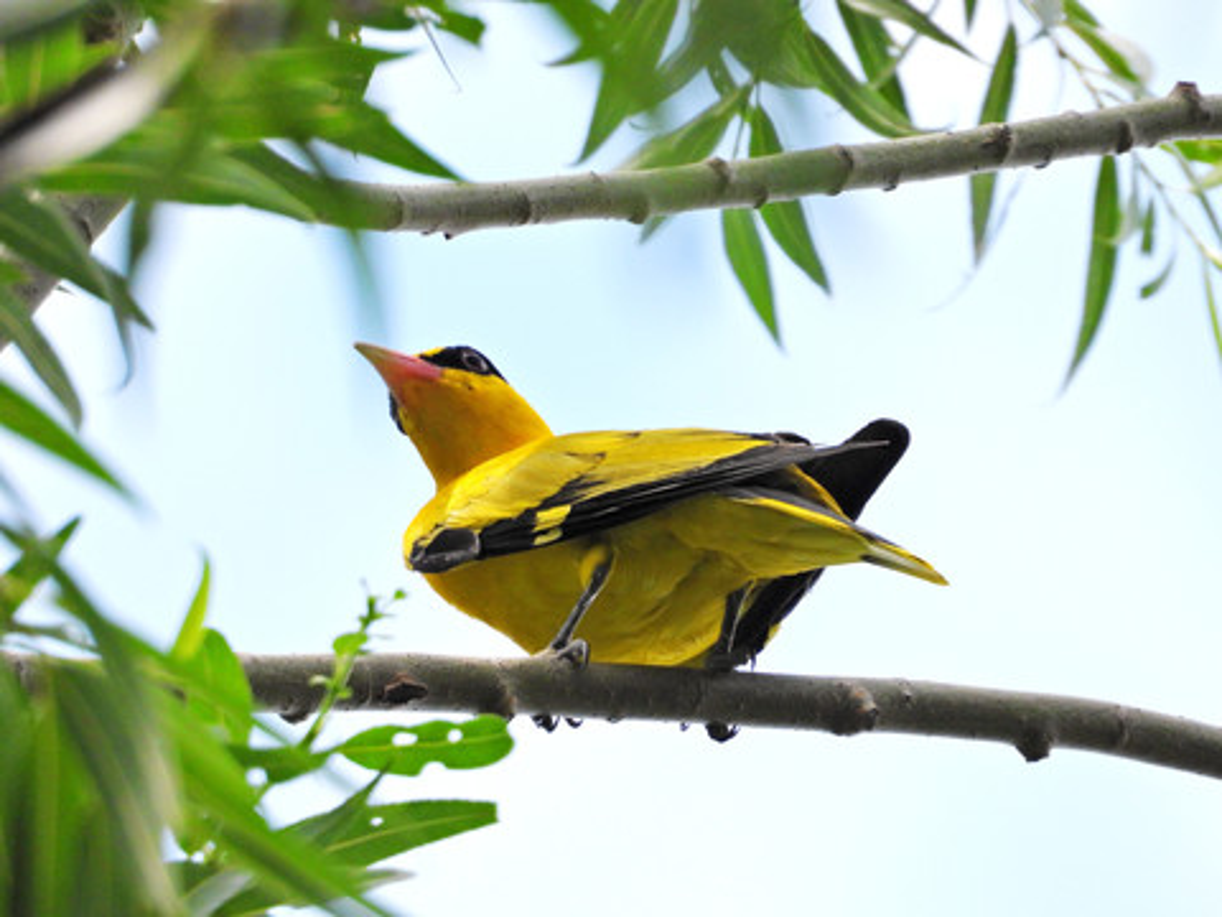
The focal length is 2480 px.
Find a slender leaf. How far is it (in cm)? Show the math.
Location: (994, 118)
Endpoints: (976, 261), (1011, 26)
Size in the image = √((1011 - 976)² + (261 - 26)²) = 238 px
Real size ≈ 7.3 cm
Distance from the camera = focal length · real size / size in the image = 2480 · 7.3 / 238 = 76.1 cm
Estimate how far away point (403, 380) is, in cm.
90.2
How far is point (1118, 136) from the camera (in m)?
0.730
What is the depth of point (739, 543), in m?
0.724
